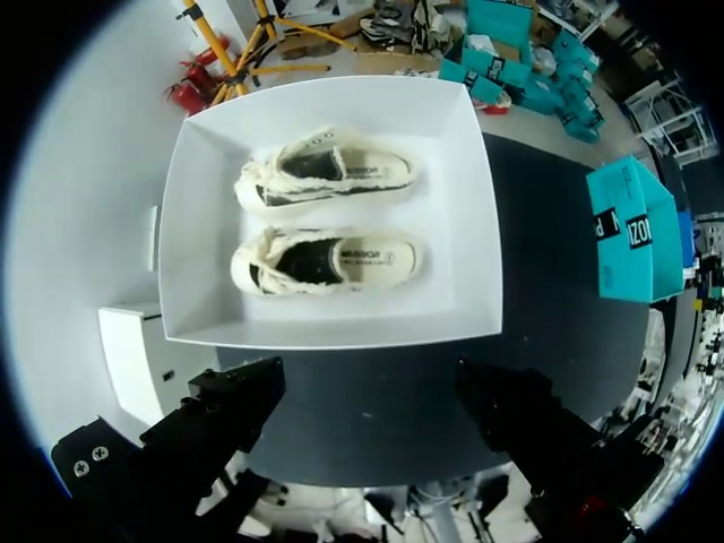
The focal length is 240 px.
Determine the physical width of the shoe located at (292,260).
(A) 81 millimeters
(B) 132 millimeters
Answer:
(A) 81 millimeters
